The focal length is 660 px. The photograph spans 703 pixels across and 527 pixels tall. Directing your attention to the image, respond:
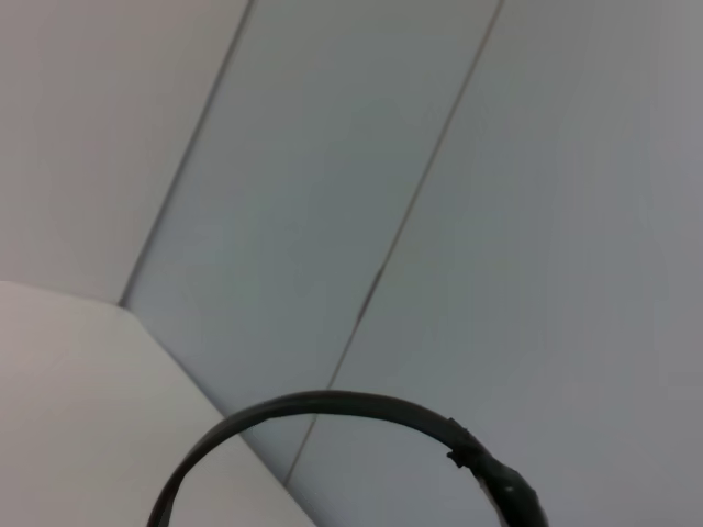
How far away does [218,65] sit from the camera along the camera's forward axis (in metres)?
0.780

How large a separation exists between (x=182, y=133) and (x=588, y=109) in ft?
1.632

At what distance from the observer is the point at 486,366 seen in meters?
0.463

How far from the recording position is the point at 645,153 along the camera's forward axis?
41.5cm

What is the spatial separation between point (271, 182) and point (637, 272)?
385 mm

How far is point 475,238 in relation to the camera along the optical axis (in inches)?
19.35

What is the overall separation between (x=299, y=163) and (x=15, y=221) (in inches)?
12.59

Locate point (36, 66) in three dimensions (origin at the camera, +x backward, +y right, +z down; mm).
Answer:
(-672, -322, -199)

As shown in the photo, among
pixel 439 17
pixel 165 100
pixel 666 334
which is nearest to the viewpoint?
pixel 666 334

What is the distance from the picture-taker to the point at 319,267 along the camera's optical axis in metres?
0.603

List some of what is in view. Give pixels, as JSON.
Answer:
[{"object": "handle", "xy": [331, 406]}]

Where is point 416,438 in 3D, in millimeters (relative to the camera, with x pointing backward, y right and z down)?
(-492, 43, 128)

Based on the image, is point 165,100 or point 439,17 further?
point 165,100

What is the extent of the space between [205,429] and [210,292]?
6.56 inches

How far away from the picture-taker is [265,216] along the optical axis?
0.673 m

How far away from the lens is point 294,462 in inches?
22.62

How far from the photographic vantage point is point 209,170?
2.505 feet

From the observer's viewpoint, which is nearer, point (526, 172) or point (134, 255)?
point (526, 172)
